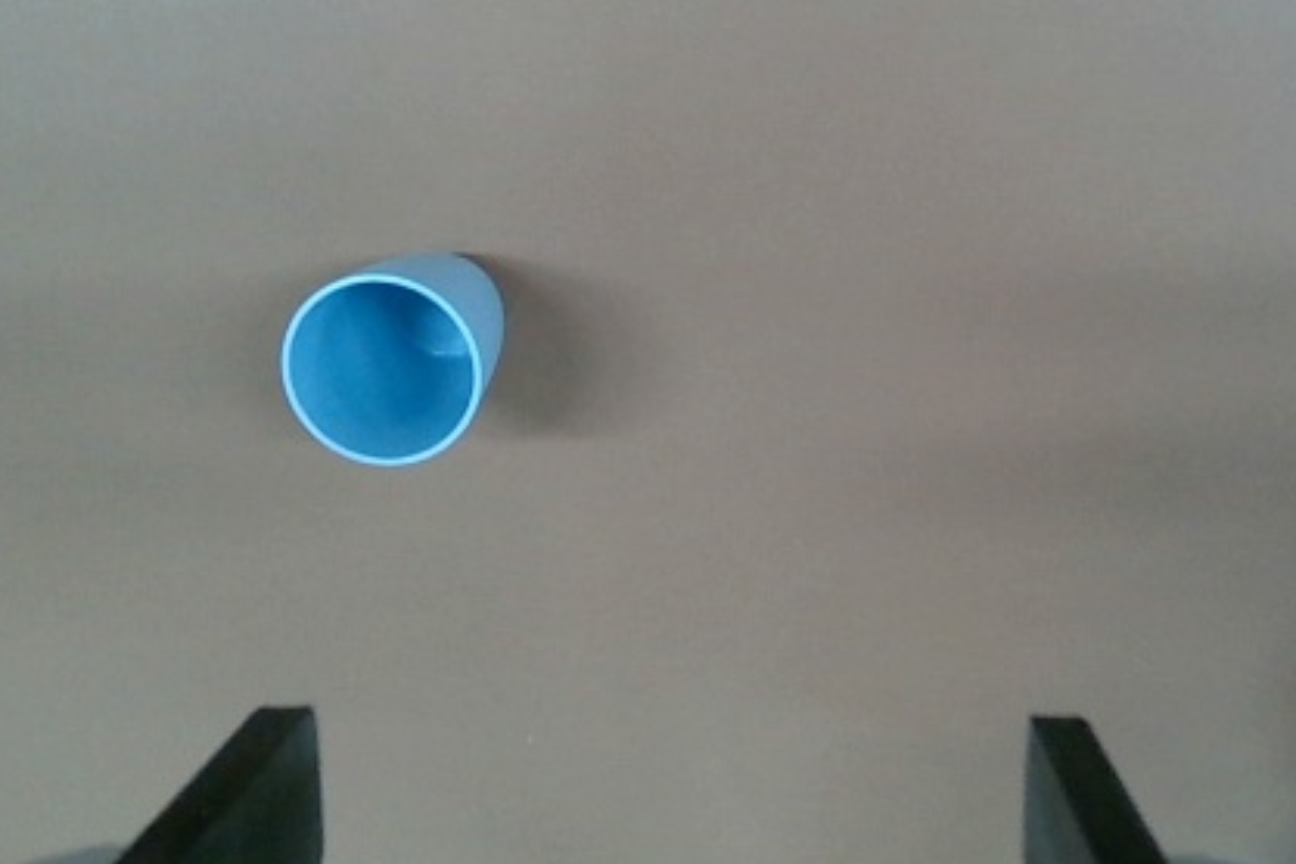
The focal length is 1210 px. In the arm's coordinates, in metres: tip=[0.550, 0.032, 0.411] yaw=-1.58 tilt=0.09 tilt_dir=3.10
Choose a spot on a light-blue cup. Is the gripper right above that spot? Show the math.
Light-blue cup: at (393, 349)
Where the gripper would land: (733, 251)
Error right in the picture ≈ -0.157 m
Error up in the picture ≈ -0.038 m
Picture right, in the arm's axes = (cos(yaw), sin(yaw)) = (cos(-1.58), sin(-1.58)) = (-0.009, -1.000)
Picture up, in the arm's axes = (-sin(yaw), cos(yaw)) = (1.000, -0.009)
Move = error right × picture right + error up × picture up = -0.157 × (-0.009, -1.000) + (-0.038) × (1.000, -0.009) = (-0.037, 0.157) m
Goal = tip + move = (0.550, 0.032) + (-0.037, 0.157) = (0.513, 0.189) m
Distance to move = √((-0.037)² + 0.157²) = 0.161 m
Lined up (within 0.02 m)? 0.161 ≥ 0.02, so no
